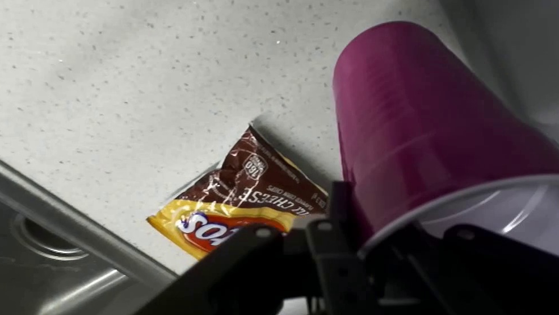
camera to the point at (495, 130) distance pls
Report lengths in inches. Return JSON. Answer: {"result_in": 5}
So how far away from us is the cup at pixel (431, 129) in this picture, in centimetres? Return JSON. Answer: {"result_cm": 13}
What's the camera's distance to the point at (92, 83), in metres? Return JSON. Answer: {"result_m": 0.30}
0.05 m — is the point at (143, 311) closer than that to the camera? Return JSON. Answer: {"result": false}
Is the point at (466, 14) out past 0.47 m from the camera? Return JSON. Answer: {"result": false}
